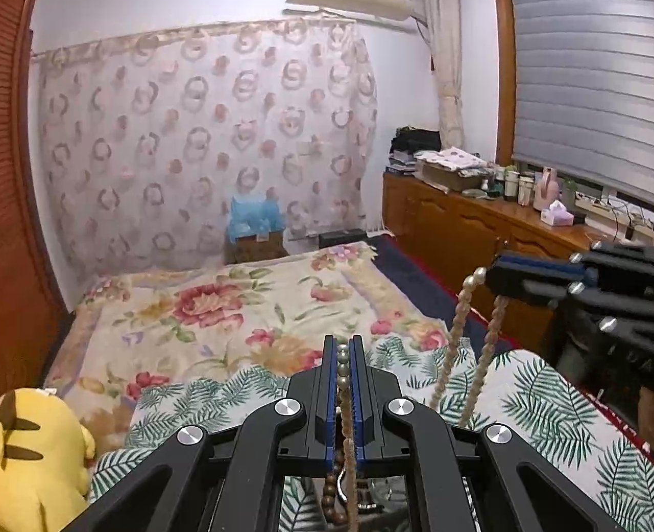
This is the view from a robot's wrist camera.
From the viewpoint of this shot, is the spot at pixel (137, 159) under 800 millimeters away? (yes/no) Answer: no
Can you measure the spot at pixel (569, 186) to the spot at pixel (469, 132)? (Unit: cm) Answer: Around 88.5 centimeters.
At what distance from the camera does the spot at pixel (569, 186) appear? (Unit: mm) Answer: Maybe 1231 millimeters.
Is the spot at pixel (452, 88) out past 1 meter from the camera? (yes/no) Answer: yes
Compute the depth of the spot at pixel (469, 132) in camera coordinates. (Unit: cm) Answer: Its depth is about 189.5 centimeters.
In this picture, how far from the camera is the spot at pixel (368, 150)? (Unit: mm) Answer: Its depth is about 2153 millimeters.
